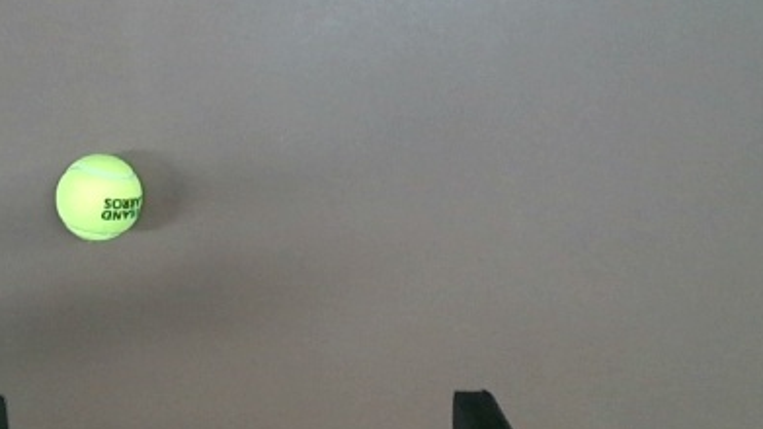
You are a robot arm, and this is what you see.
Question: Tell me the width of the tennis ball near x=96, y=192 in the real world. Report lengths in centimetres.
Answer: 6.5

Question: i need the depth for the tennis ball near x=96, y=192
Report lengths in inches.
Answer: 23.1

